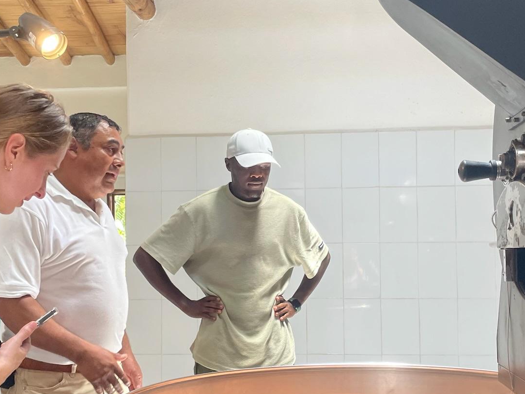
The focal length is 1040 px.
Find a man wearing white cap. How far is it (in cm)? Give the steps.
Pixel: (239, 261)
Endpoints: (235, 369), (242, 131)
Span in pixels = sqrt((242 - 235)**2 + (369 - 131)**2) = 238 px
Actual span ~ 85.5 cm
Depth = focal length * actual span / span in pixels = 1040 * 85.5 / 238 = 373.6 cm
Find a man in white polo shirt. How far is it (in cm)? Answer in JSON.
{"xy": [69, 344], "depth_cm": 282.6}
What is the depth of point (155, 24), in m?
5.288
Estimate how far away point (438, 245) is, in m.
5.105
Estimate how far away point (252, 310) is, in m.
3.652
